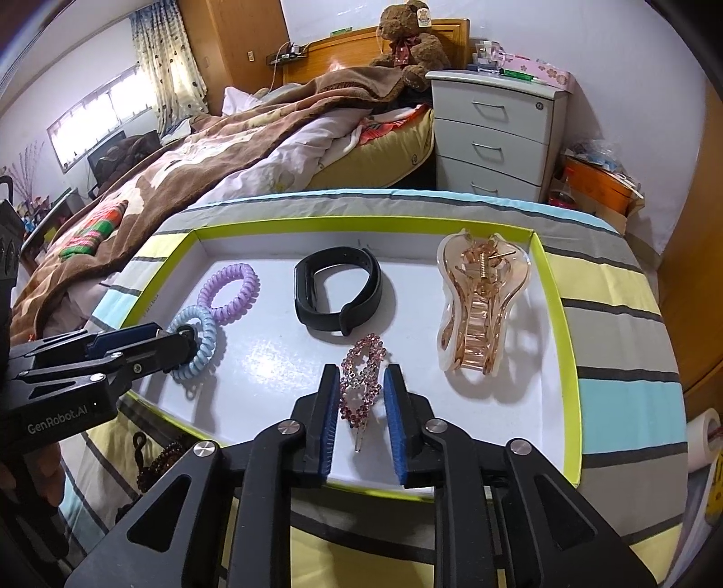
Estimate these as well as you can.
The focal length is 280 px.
camera depth of point [199, 285] (inches): 8.3
camera-to-point [264, 110] distance (inches): 38.0
point [568, 372] camera depth (inches): 3.7
